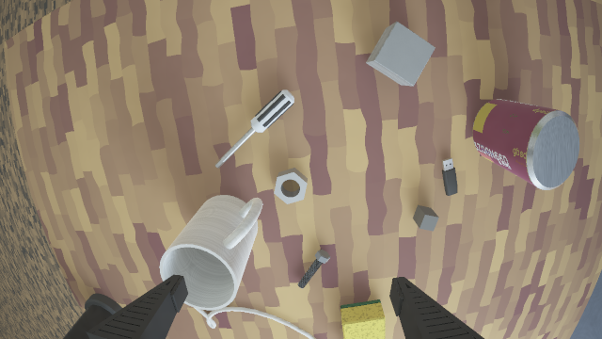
What's the depth of the block at <401, 55> in this frame? Report lengths in cm. A rough figure will do.
=> Approximately 25 cm.
What is the depth value of the plug at <450, 177>? Report lengths in cm. A rough figure will do.
=> Approximately 31 cm.
In this picture, how far from the camera is pixel <71, 42>? Report lengths in cm. A rough figure will do.
=> Approximately 29 cm.
Let me know the depth of the bolt at <314, 266>. Report lengths in cm. A rough figure will do.
=> Approximately 35 cm.
Kindly provide the distance between the block at <401, 55> and the nut at <291, 194>. Report lengths in cm. A rough figure will do.
=> Approximately 18 cm.
Compare the depth of the nut at <291, 194> and the mug at <212, 238>. Which is farther?
=> The nut.
So how far away from us is the can at <528, 141> in this picture? Report lengths in cm. A rough figure will do.
=> Approximately 20 cm.
